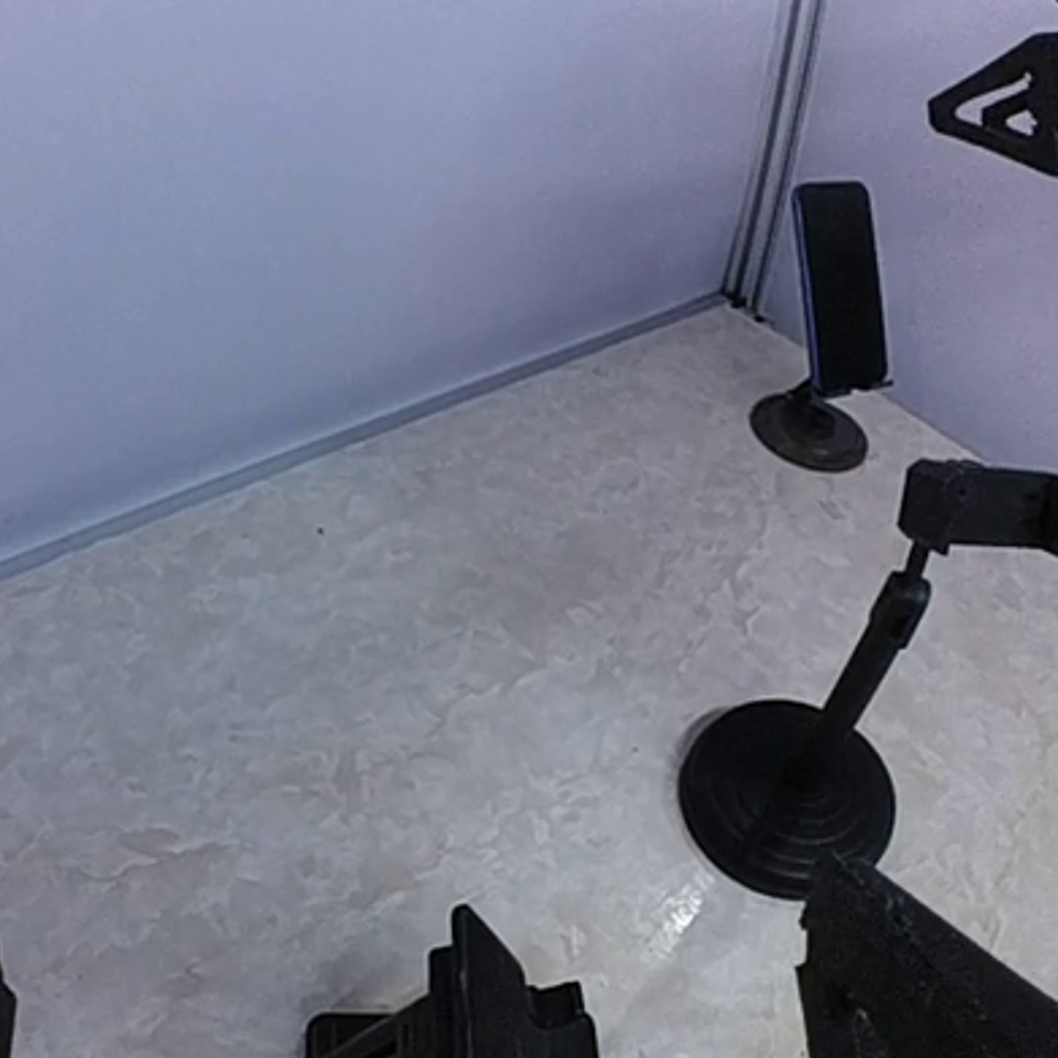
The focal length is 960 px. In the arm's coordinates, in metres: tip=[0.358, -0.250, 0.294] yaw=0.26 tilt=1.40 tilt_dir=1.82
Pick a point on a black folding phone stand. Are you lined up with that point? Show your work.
Black folding phone stand: pixel (780, 786)
Going straight down, the gripper lands: below the image
Gap right in the image: about 0.197 m
Gap up in the image: about 0.197 m
Image right, in the arm's axes = (cos(yaw), sin(yaw)) = (cos(0.26), sin(0.26)) = (0.966, 0.257)
Image up, in the arm's axes = (-sin(yaw), cos(yaw)) = (-0.257, 0.966)
Move = gap right * image right + gap up * image up = 0.197 * (0.966, 0.257) + 0.197 * (-0.257, 0.966) = (0.140, 0.241) m
New position = tip + move = (0.358, -0.250) + (0.140, 0.241) = (0.498, -0.009) m
Distance to move = sqrt(0.140^2 + 0.241^2) = 0.279 m
Lined up (within 0.02 m)? 0.279 >= 0.02, so no
